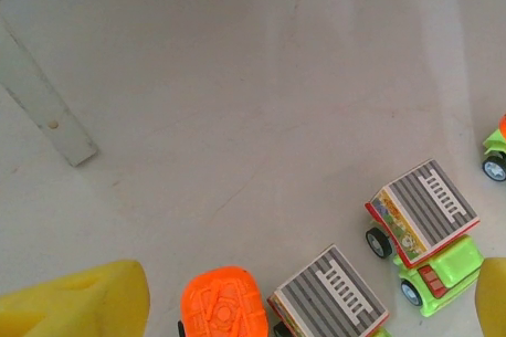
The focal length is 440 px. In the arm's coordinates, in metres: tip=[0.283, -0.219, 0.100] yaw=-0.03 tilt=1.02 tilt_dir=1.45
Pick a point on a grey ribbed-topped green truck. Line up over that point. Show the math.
Grey ribbed-topped green truck: at (331, 306)
Going straight down, the gripper lands at: (290, 315)
Gap right in the image: about 0.014 m
Gap up in the image: about 0.002 m
Image right, in the arm's axes = (cos(yaw), sin(yaw)) = (cos(-0.03), sin(-0.03)) = (1.000, -0.030)
Image up, in the arm's axes = (-sin(yaw), cos(yaw)) = (0.030, 1.000)
Move = gap right * image right + gap up * image up = 0.014 * (1.000, -0.030) + 0.002 * (0.030, 1.000) = (0.014, 0.002) m
New position = tip + move = (0.283, -0.219) + (0.014, 0.002) = (0.297, -0.217) m
Length of the move = sqrt(0.014^2 + 0.002^2) = 0.014 m
Lined up before moving (within 0.02 m)? 0.014 < 0.02, so yes
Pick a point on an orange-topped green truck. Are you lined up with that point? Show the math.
Orange-topped green truck: at (224, 319)
Going straight down, the gripper lands at: (290, 315)
Gap right in the image: about -0.020 m
Gap up in the image: about -0.002 m
Image right, in the arm's axes = (cos(yaw), sin(yaw)) = (cos(-0.03), sin(-0.03)) = (1.000, -0.030)
Image up, in the arm's axes = (-sin(yaw), cos(yaw)) = (0.030, 1.000)
Move = gap right * image right + gap up * image up = -0.020 * (1.000, -0.030) + (-0.002) * (0.030, 1.000) = (-0.020, -0.001) m
New position = tip + move = (0.283, -0.219) + (-0.020, -0.001) = (0.263, -0.220) m
Length of the move = sqrt((-0.020)^2 + (-0.001)^2) = 0.02002 m
Lined up (within 0.02 m)? 0.02002 >= 0.02, so no
